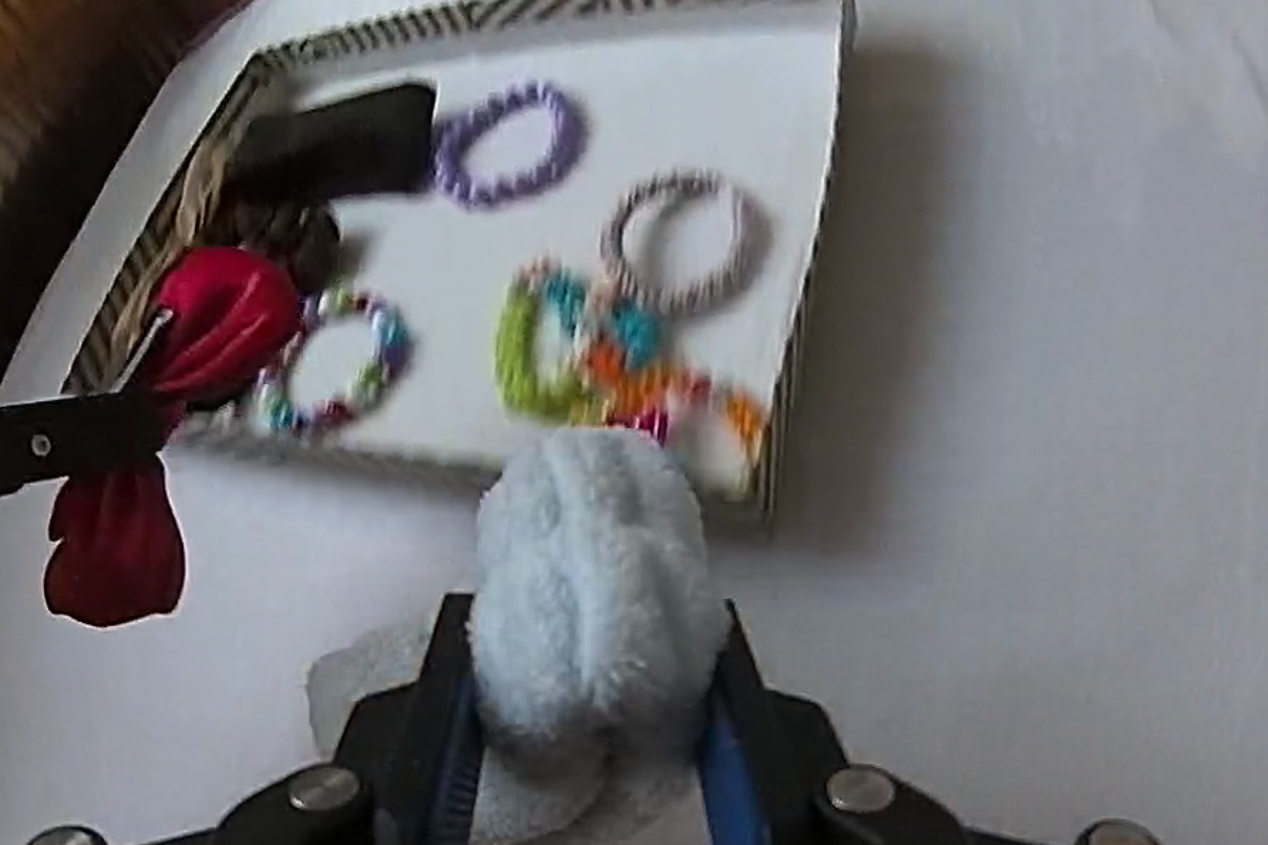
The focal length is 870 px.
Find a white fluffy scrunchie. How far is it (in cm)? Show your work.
Location: (596, 630)
Opposite edges: (473, 646), (719, 644)
Size in the image = √((719 − 473)² + (646 − 644)²) = 246 px
Actual size ≈ 3.1 cm
Depth = focal length × actual size / size in the image = 870 × 3.1 / 246 = 11.0 cm
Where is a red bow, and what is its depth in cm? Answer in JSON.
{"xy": [114, 534], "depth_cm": 20.7}
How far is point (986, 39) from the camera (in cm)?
31.3
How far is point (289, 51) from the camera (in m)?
0.447
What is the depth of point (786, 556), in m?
0.241
